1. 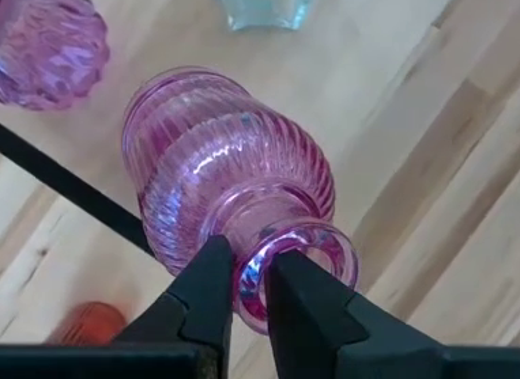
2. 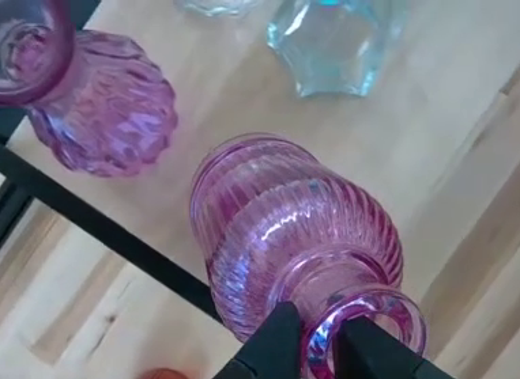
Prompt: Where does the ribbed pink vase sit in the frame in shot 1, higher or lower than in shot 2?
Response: Higher

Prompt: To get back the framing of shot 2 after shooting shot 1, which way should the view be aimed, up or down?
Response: Up

